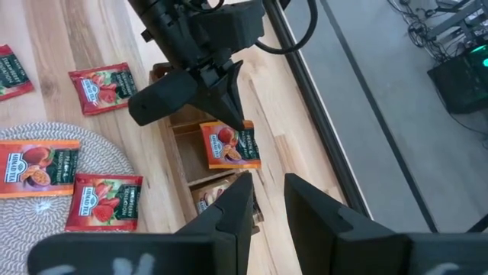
Does the orange tea sachet at pixel x=38, y=161 have to move left or right to be centred horizontally in the picture?
[1] right [2] left
Answer:
[1]
As pictured, is the red-orange tea sachet at pixel x=104, y=84 to the left or the right of the gripper fingers?
[1] right [2] left
Answer:
[2]
Which is it in the photo: is the red-orange tea sachet at pixel x=104, y=84 up or down from the orange tea sachet at pixel x=38, y=161?
[1] down [2] up
Answer:
[2]
